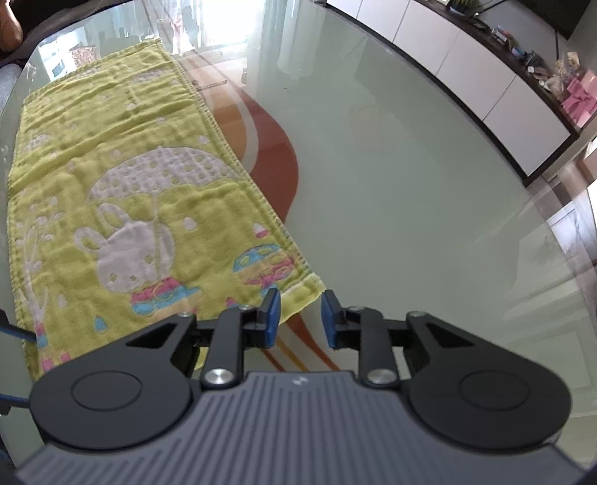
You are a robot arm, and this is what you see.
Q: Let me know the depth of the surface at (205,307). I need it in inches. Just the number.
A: 6.3
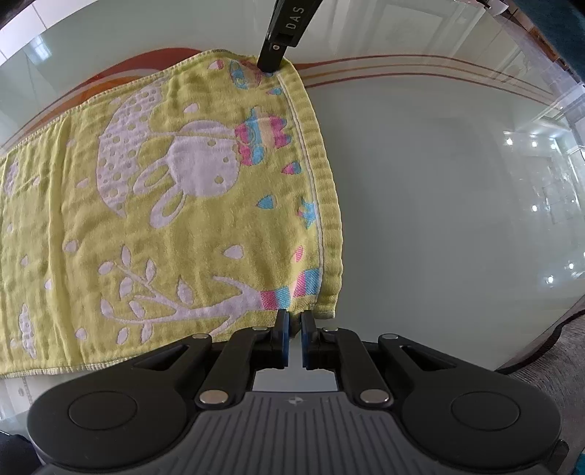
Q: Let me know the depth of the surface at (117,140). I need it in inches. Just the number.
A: 6.8
